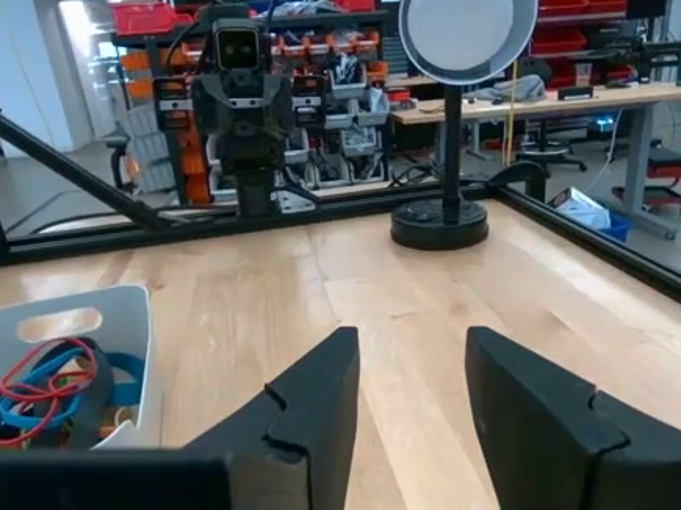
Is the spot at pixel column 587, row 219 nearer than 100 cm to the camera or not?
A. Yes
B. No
B
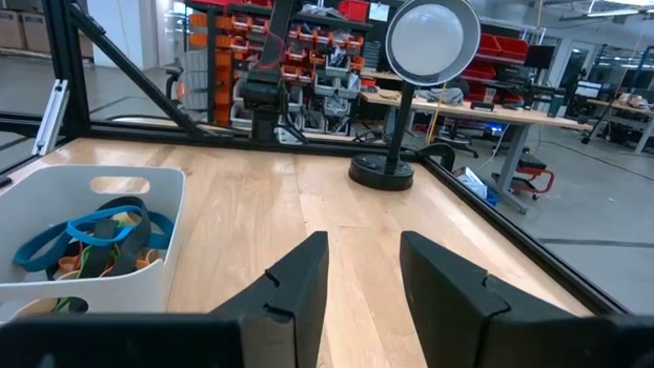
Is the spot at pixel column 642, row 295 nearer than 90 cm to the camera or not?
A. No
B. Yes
A
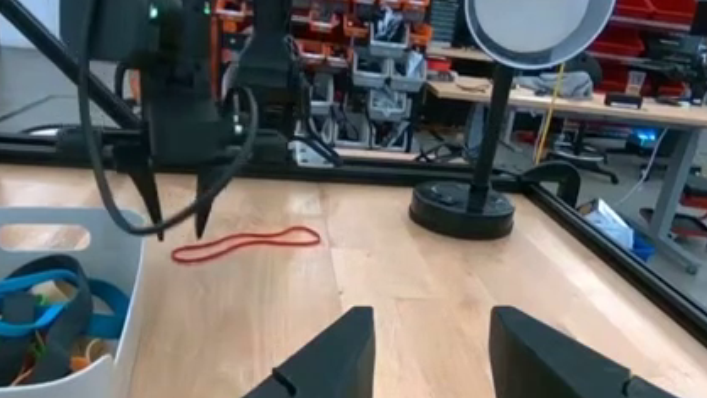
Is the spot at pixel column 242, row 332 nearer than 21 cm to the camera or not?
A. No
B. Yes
A
